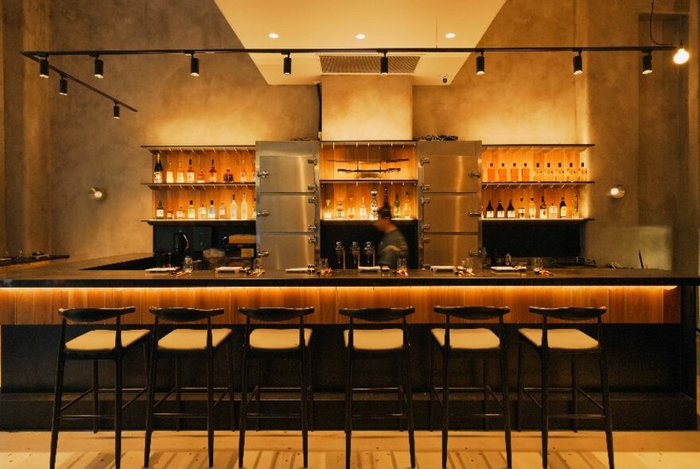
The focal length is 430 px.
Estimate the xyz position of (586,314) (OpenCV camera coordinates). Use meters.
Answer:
(1.46, 0.49, 2.65)

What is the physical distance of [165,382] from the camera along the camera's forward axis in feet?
11.1

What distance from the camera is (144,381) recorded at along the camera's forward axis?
3.38 m

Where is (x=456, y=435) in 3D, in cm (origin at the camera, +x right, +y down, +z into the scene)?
(79, 149, 321)

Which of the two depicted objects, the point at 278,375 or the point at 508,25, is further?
the point at 508,25

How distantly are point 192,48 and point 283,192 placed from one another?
2.77 meters

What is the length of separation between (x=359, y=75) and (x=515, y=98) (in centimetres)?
229

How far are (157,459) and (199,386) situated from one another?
58cm

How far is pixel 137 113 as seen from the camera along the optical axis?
6137 millimetres

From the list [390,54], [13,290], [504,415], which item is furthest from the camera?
[390,54]

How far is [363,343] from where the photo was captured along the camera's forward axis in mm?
2748

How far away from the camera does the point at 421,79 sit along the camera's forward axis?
18.9 feet

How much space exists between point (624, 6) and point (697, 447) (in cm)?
540

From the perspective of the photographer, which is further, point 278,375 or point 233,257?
point 233,257

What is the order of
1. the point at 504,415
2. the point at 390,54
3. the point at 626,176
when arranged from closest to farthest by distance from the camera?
the point at 504,415
the point at 390,54
the point at 626,176

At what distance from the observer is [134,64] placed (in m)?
6.15

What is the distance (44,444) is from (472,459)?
302 cm

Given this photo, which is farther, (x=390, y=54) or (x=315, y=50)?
(x=390, y=54)

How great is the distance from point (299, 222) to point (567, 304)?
3.19 meters

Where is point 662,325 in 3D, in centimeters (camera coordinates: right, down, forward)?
(241, 70, 332)

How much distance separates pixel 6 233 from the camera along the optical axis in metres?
5.86

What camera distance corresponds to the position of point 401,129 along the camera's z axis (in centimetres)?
557

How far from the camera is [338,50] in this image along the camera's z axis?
419 centimetres
